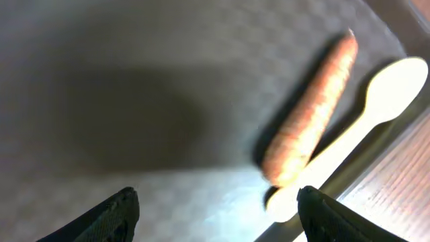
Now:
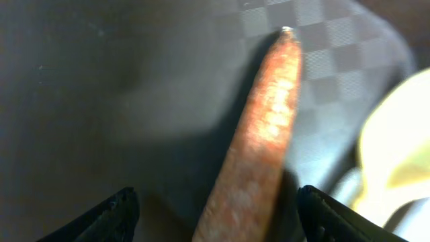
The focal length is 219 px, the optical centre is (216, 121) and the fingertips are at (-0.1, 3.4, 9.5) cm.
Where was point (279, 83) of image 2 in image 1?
[345, 58]
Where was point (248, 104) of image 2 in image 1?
[325, 65]
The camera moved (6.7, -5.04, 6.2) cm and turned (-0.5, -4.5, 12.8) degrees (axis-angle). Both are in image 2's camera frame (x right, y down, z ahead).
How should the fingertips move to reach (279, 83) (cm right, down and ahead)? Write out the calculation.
Match in image 1: (345, 58)
Lens distortion: small
With the camera's turn undone = (345, 58) rotated by (0.5, 4.5, -12.8) degrees = (351, 22)
Shift in x = 351 - 279 = 72 px
Pixels from centre = 351 - 216 = 135 px
Depth = (focal length * move right - pixels from centre * move ahead) / shift = (219 * 6.7 - 135 * 6.2) / 72 = (1467.3 - 837) / 72 = 630.3 / 72 = 8.8 cm
Right of the camera = (x - centre x) * depth / focal length = (279 - 216) * 8.8 / 219 = 2.5 cm
Down from the camera = (y - centre y) * depth / focal length = (83 - 121) * 8.8 / 219 = -1.5 cm
From the fingertips = (right, down, depth) - fingertips = (2.5, -1.5, 8.8) - (-0.1, 3.4, 9.5) = (2.6, -4.9, -0.7) cm
Between the fingers? no
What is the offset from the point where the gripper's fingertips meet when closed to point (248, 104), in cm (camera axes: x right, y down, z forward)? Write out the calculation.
Match in image 1: (325, 65)
Lens distortion: small
With the camera's turn undone = (325, 65) rotated by (0.5, 4.5, -12.8) degrees = (331, 35)
Shift in x = 331 - 248 = 83 px
Pixels from centre = 331 - 216 = 115 px
Depth = (focal length * move right - pixels from centre * move ahead) / shift = (219 * 6.7 - 115 * 6.2) / 83 = (1467.3 - 713) / 83 = 754.3 / 83 = 9.1 cm
Right of the camera = (x - centre x) * depth / focal length = (248 - 216) * 9.1 / 219 = 1.3 cm
Down from the camera = (y - centre y) * depth / focal length = (104 - 121) * 9.1 / 219 = -0.7 cm
From the fingertips = (right, down, depth) - fingertips = (1.3, -0.7, 9.1) - (-0.1, 3.4, 9.5) = (1.4, -4.1, -0.4) cm
Between the fingers? no
